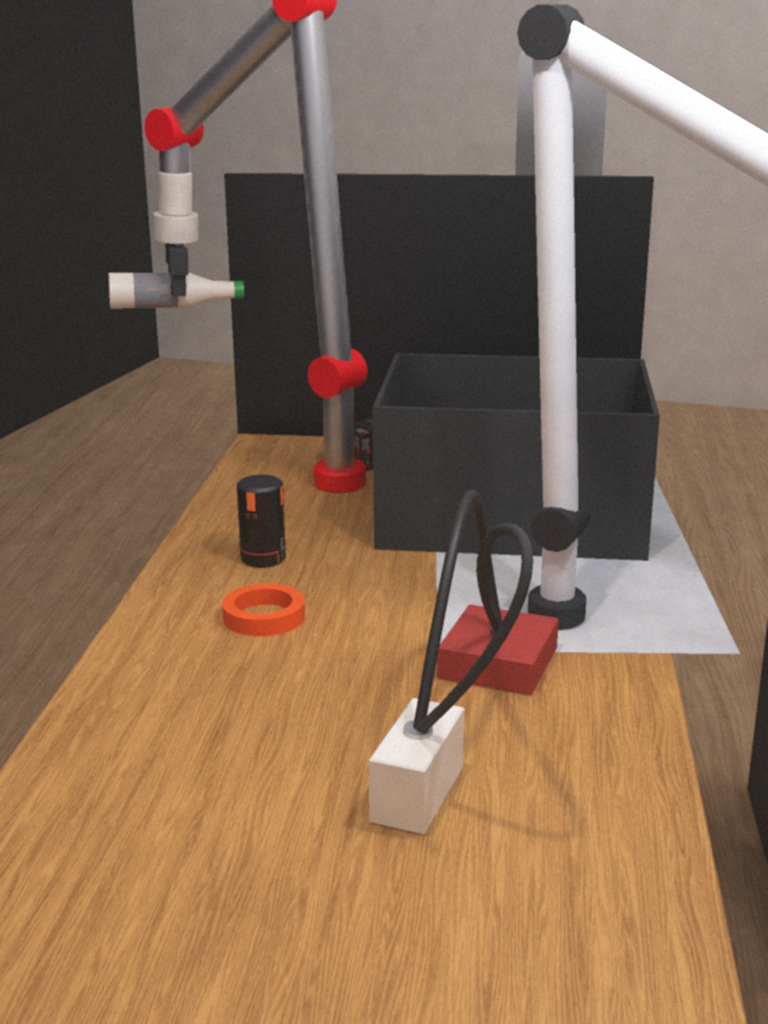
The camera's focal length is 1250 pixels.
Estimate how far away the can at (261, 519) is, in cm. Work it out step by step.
Actual size ≈ 13.3 cm
Opposite edges: (259, 474), (264, 567)
Size in pixels = √((264 − 259)² + (567 − 474)²) = 93 px
Distance = focal length × actual size / size in pixels = 1250 × 13.3 / 93 = 178.8 cm
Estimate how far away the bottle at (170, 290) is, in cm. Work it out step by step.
Actual size ≈ 23.1 cm
Opposite edges: (109, 290), (243, 290)
Size in pixels = 243 − 109 = 134 px
Distance = focal length × actual size / size in pixels = 1250 × 23.1 / 134 = 215.5 cm
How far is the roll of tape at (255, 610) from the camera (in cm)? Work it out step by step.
Actual size ≈ 10.5 cm
Opposite edges: (223, 610), (304, 610)
Size in pixels = 304 − 223 = 81 px
Distance = focal length × actual size / size in pixels = 1250 × 10.5 / 81 = 162.0 cm
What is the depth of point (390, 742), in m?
1.233
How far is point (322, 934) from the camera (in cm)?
108.8
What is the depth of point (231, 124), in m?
5.208
